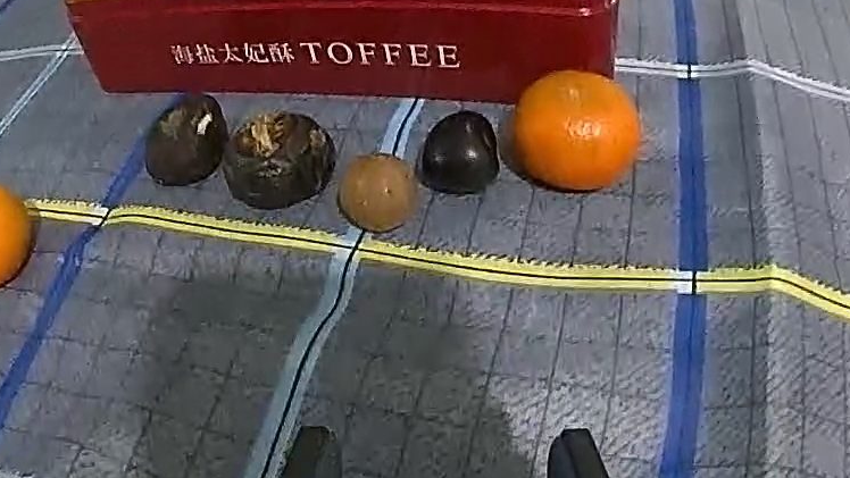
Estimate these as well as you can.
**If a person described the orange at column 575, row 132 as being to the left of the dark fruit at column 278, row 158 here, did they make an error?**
yes

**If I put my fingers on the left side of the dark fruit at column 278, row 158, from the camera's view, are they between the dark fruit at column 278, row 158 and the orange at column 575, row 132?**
no

